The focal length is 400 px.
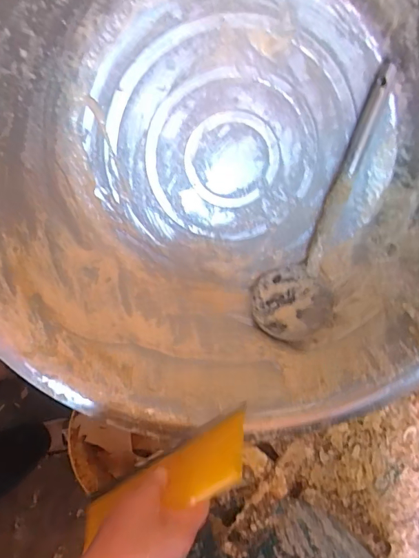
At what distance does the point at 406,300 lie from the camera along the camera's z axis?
48.4cm

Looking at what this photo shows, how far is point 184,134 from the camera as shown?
478mm

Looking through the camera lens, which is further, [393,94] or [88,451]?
[88,451]

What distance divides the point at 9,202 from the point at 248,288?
0.32 metres

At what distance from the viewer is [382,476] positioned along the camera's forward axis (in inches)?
37.05

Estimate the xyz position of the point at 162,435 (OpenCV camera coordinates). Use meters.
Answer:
(-0.053, 0.178, 0.459)

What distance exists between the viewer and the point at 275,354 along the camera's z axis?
0.54 meters

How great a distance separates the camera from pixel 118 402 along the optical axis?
439 mm

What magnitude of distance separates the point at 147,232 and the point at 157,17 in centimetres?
24.2

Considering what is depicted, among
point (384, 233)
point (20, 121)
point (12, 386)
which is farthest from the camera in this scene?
point (12, 386)

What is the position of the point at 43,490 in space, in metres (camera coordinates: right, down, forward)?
(-0.394, 0.501, 0.956)

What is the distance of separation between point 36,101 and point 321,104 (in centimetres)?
31.2

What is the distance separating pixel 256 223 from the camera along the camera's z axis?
0.54m

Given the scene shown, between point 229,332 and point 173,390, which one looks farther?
point 229,332

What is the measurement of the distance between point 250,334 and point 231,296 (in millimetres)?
62

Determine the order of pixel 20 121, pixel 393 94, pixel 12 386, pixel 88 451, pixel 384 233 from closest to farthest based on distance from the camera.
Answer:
pixel 20 121 → pixel 393 94 → pixel 384 233 → pixel 88 451 → pixel 12 386

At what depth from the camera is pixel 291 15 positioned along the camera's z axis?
422 millimetres

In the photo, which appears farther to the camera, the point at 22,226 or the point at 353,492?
the point at 353,492

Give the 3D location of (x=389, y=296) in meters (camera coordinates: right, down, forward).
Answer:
(0.224, 0.022, 0.504)

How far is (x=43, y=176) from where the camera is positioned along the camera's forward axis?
0.46 metres

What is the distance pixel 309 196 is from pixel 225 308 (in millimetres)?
193

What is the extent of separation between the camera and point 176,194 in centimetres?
51.5

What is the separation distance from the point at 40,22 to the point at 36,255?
0.22m
